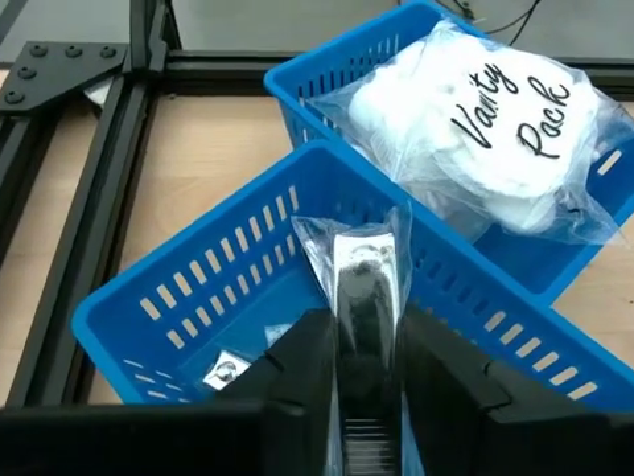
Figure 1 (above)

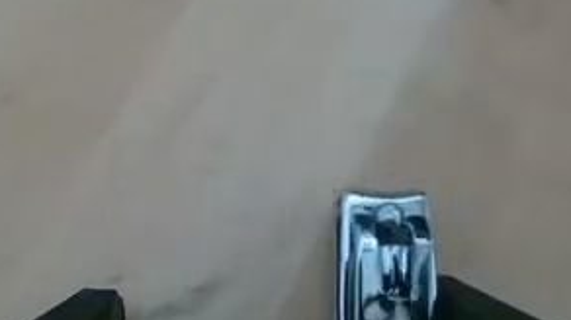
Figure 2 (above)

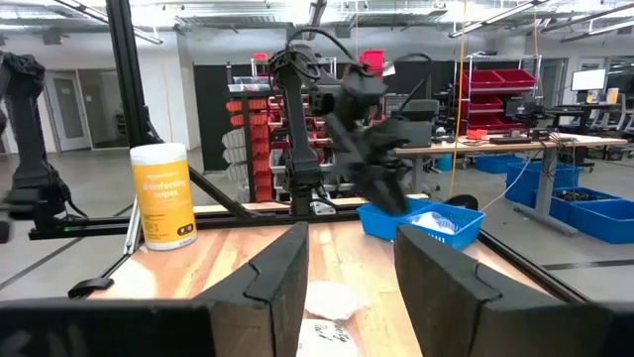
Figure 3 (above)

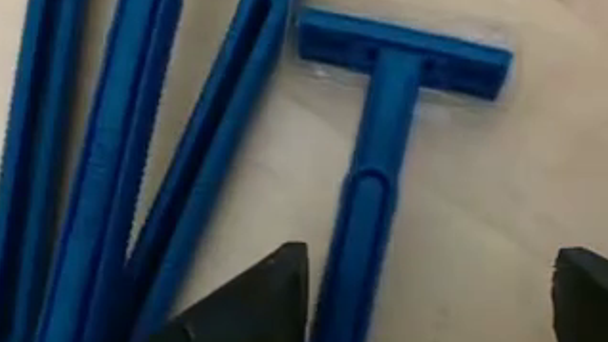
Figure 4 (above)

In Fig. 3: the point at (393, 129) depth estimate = 18.8 in.
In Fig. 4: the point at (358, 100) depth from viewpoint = 4.9 in.
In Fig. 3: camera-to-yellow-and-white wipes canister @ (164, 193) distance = 25.2 in.
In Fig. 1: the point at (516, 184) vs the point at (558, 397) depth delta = 4.0 in.
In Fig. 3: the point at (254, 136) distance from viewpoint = 107.4 in.
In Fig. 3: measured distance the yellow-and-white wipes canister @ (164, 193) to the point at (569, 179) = 139.9 in.
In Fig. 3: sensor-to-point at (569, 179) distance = 117.7 in.
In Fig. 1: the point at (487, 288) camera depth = 5.9 in.
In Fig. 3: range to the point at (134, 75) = 27.2 in.
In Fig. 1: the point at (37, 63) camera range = 9.8 in.
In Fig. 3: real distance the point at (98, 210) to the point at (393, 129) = 139.8 in.
